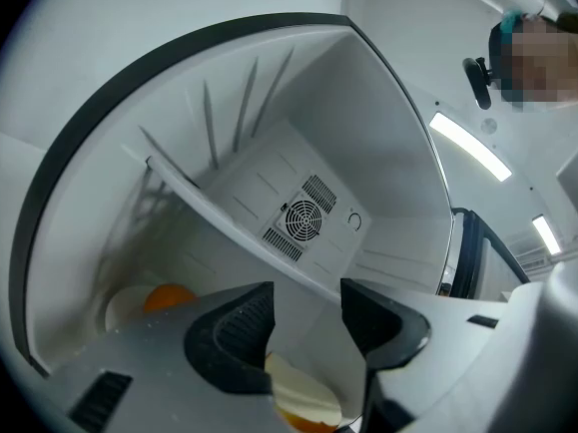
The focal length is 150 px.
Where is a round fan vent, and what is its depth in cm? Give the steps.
Position in the image: (302, 221)
Edge pixels: (303, 200), (303, 240)
Size in the image = 240 - 200 = 40 px
True size: about 8.0 cm
Distance = focal length * true size / size in the image = 150 * 8.0 / 40 = 30.0 cm
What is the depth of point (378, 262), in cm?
29.6
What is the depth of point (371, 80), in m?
0.153
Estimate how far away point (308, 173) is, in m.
0.311
